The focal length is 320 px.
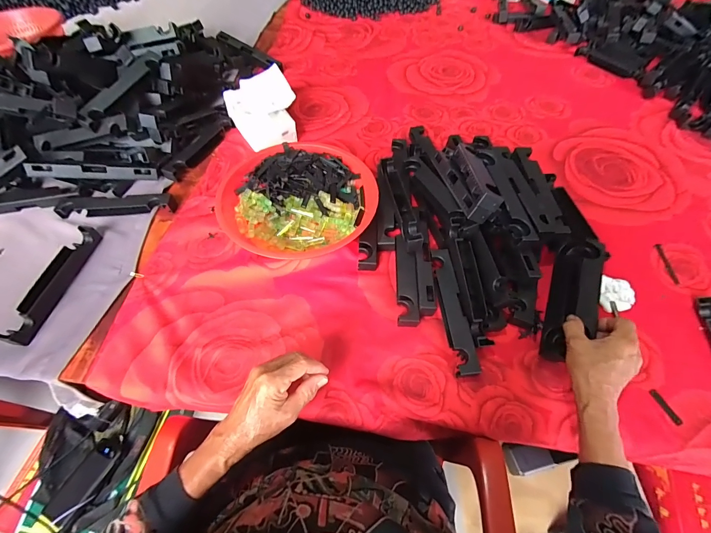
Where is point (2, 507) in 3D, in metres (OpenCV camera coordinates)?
(-0.779, 0.531, 0.712)

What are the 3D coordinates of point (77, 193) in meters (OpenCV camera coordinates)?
(-0.528, -0.139, 0.615)

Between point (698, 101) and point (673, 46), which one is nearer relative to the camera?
point (698, 101)

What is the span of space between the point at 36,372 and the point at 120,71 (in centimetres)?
55.5

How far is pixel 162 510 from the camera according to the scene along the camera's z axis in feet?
1.003

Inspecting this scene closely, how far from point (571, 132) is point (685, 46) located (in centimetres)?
48.0

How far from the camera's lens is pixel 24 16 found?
2.719 feet

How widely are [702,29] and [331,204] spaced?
1.142 m

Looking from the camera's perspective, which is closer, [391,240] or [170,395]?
[170,395]

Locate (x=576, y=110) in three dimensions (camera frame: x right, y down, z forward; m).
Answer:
(0.538, -0.382, 0.788)

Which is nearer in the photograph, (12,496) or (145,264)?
(145,264)

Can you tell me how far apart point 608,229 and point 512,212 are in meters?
0.248

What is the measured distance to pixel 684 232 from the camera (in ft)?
1.923

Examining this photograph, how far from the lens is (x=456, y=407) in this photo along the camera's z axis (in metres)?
0.429

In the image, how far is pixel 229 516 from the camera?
1.128 feet

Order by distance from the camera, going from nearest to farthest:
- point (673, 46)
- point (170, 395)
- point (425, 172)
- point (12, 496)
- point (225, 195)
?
1. point (170, 395)
2. point (225, 195)
3. point (425, 172)
4. point (12, 496)
5. point (673, 46)

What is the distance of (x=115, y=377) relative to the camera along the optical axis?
438 mm

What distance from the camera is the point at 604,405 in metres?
0.368

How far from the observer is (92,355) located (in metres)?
0.457

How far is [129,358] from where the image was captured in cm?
44.6

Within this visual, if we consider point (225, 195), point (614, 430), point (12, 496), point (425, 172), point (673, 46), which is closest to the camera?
point (614, 430)

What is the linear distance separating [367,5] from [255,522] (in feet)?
4.527

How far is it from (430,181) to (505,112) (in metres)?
0.398
